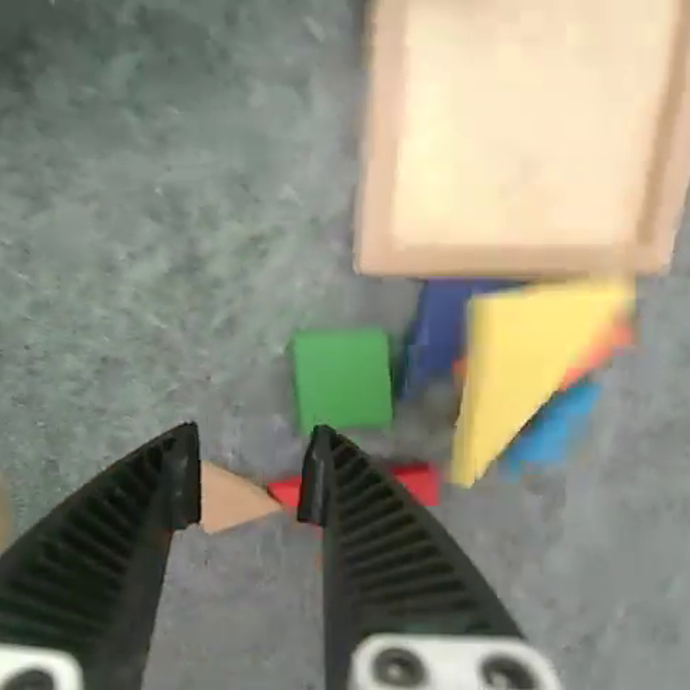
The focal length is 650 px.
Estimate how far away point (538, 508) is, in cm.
28.4
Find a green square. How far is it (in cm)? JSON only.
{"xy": [341, 367], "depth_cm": 23.7}
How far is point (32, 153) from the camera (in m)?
0.21
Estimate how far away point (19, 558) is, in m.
0.09
